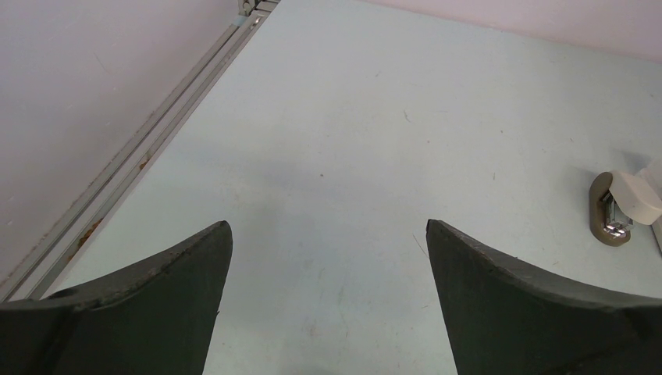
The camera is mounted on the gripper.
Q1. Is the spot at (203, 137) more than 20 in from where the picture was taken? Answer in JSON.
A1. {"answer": false}

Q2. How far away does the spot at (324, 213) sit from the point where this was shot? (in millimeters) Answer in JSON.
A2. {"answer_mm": 274}

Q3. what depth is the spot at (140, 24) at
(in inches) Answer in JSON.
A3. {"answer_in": 13.2}

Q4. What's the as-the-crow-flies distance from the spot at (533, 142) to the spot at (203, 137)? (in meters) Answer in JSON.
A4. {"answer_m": 0.330}

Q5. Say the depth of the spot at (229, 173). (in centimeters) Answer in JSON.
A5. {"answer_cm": 29.0}

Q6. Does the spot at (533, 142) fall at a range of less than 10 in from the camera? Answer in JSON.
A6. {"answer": false}

